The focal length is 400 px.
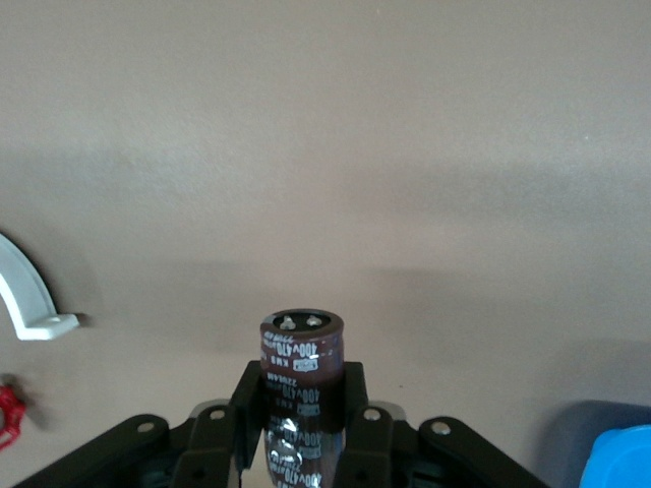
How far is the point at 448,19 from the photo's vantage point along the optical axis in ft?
0.747

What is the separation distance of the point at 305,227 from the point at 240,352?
9.9cm

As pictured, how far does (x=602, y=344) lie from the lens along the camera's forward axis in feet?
0.849

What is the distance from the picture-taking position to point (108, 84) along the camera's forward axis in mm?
243

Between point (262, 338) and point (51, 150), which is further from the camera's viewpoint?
point (51, 150)

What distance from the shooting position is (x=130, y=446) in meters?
0.100

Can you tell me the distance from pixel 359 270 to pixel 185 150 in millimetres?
135

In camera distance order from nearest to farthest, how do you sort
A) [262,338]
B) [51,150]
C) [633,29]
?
1. [262,338]
2. [633,29]
3. [51,150]

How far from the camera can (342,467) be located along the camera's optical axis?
0.088 meters

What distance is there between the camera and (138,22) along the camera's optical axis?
0.236 meters

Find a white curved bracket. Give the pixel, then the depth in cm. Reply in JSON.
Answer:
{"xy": [30, 300], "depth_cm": 25.6}

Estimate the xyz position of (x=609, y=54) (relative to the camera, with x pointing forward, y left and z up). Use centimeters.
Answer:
(22.7, -16.3, 11.3)

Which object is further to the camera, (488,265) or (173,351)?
(173,351)

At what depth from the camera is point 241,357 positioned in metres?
0.273

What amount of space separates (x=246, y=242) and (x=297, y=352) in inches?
5.60

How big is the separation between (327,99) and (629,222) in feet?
0.665

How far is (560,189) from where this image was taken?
242mm

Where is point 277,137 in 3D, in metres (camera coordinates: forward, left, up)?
(0.244, 0.032, 0.069)

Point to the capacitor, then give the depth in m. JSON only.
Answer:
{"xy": [300, 355], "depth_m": 0.128}
